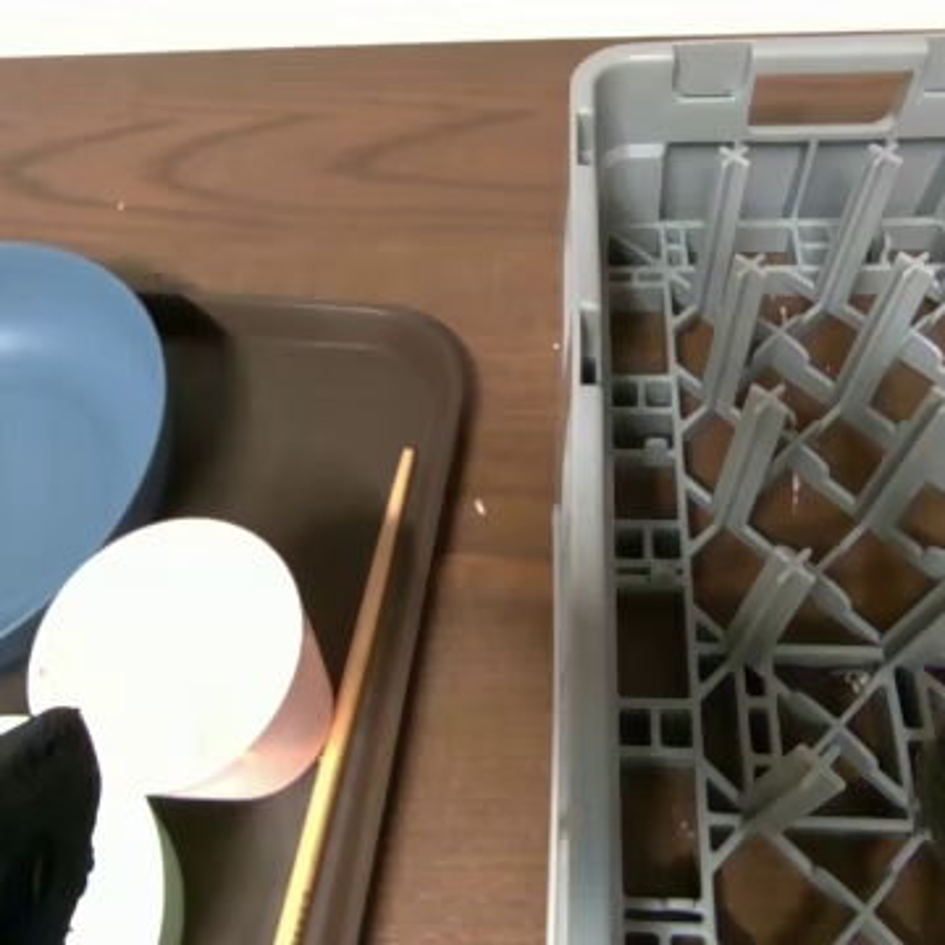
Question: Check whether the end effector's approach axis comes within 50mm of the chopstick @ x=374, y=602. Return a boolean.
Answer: False

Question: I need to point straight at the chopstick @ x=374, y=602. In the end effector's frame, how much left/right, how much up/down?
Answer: Left 4.7cm and down 10.6cm.

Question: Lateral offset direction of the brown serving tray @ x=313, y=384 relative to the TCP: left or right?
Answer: Left.

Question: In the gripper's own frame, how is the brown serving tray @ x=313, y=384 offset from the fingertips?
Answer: Left 8.3cm, down 5.2cm and forward 28.8cm.

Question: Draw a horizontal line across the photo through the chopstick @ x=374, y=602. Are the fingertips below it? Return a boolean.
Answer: True.

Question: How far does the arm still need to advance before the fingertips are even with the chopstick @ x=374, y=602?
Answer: 19.6cm.

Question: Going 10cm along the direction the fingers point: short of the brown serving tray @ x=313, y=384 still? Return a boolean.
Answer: True

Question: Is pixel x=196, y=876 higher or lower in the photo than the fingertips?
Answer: Lower.

